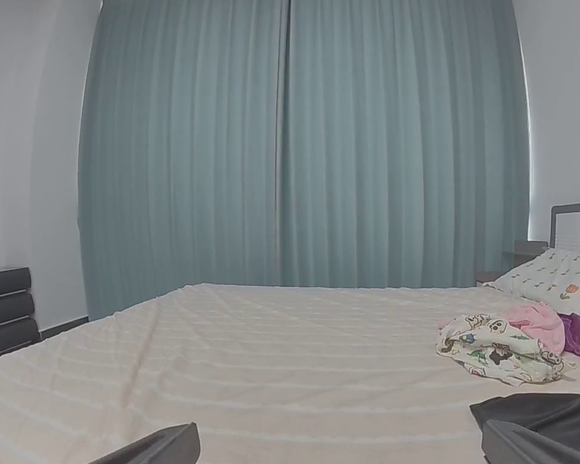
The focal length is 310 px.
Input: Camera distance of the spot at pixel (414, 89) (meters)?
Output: The camera is 1.841 m from the spot at pixel (414, 89).
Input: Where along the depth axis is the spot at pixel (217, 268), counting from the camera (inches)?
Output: About 82.9 in.
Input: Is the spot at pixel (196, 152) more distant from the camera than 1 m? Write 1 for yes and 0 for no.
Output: 1
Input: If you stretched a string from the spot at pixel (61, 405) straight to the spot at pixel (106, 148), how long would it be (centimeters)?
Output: About 232.9 cm apart.
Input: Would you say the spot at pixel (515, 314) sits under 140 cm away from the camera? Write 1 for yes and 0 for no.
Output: 1
